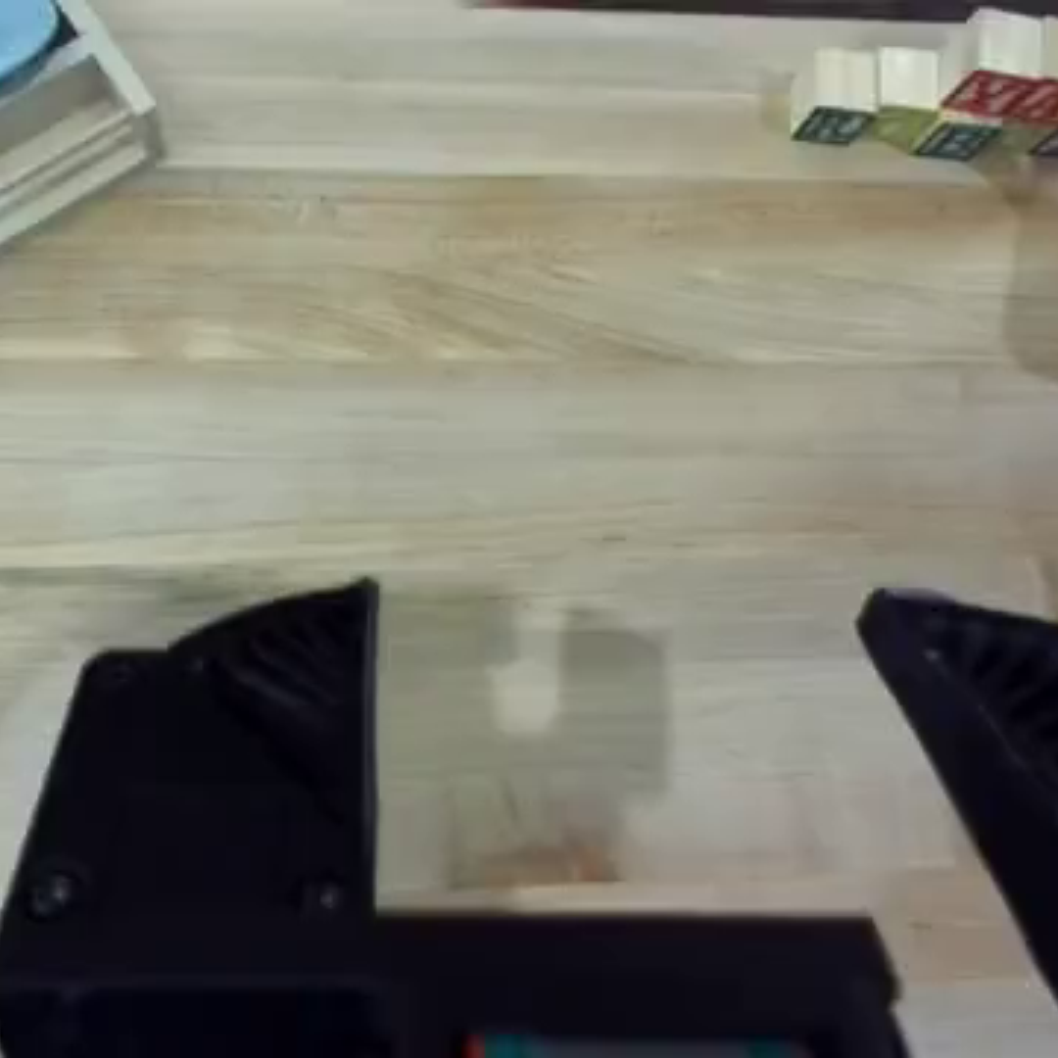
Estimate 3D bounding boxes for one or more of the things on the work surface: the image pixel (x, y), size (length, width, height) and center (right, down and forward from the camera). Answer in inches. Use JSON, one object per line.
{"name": "wooden letter block", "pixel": [833, 101], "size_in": [1.3, 1.3, 1.2], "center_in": [5.5, -8.0, 21.1]}
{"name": "wooden letter block", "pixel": [909, 104], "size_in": [1.5, 1.2, 1.3], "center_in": [6.8, -8.0, 21.4]}
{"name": "wooden letter block", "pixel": [956, 136], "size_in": [1.2, 0.3, 1.0], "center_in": [8.0, -7.3, 21.6]}

